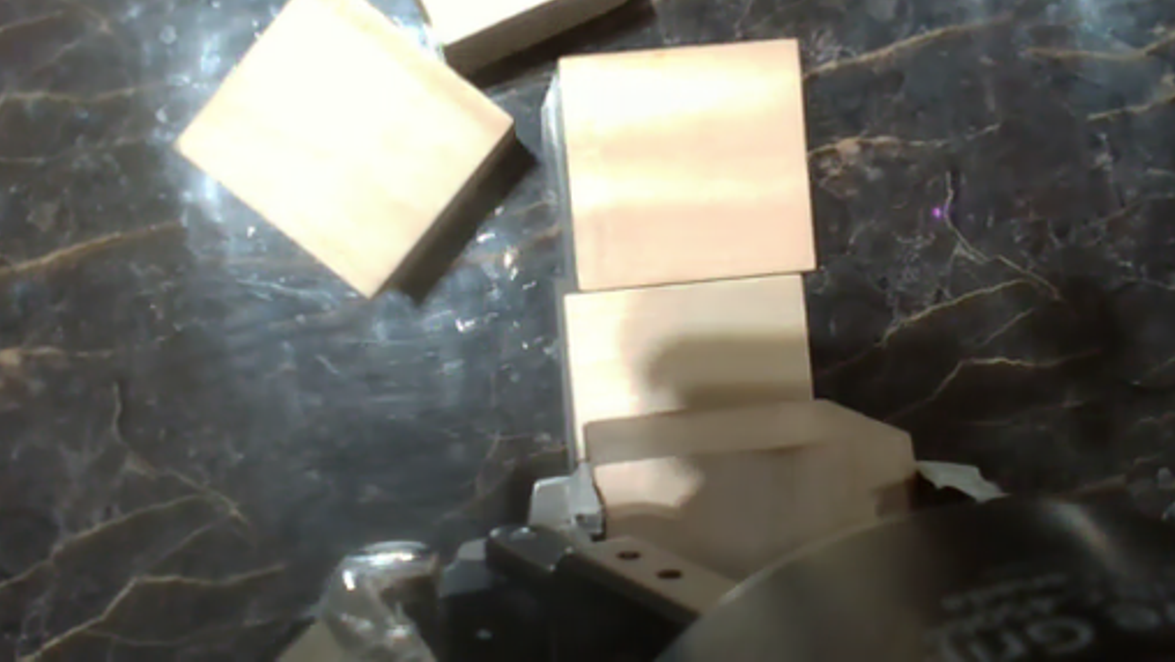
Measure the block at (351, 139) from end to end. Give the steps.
Real size ≈ 6.0 cm
Endpoints: (247, 56), (442, 212)
Size in the image = √((442 − 247)² + (212 − 56)²) = 250 px
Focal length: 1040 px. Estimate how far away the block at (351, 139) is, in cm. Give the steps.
Distance = focal length × real size / size in the image = 1040 × 6.0 / 250 = 25.0 cm
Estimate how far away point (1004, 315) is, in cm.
32.4
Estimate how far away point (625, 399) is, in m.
0.259
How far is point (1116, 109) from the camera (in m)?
0.324
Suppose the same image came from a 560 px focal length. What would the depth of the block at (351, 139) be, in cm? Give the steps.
Distance = focal length × real size / size in the image = 560 × 6.0 / 250 = 13.4 cm
